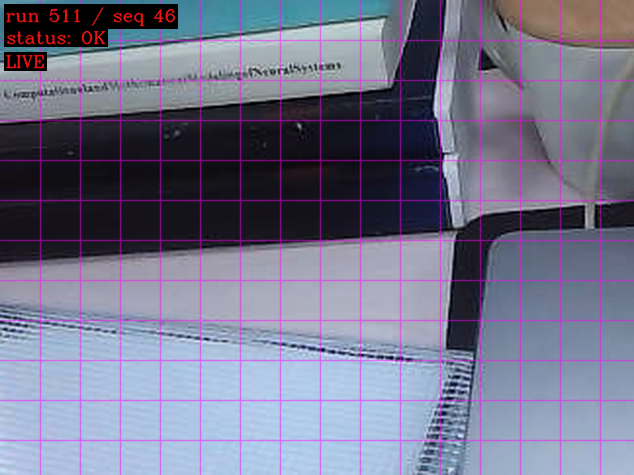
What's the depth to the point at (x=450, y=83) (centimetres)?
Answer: I'd say 34.3 cm.
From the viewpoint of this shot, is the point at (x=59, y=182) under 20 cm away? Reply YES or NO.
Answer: NO
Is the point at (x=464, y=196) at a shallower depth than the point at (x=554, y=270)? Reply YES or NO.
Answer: NO
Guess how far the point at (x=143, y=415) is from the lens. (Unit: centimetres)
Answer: Maybe 30.1 cm.
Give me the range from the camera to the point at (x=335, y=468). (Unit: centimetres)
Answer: Estimated at 26.4 cm.
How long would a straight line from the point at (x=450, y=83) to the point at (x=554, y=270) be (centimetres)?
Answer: They're about 9.9 cm apart.
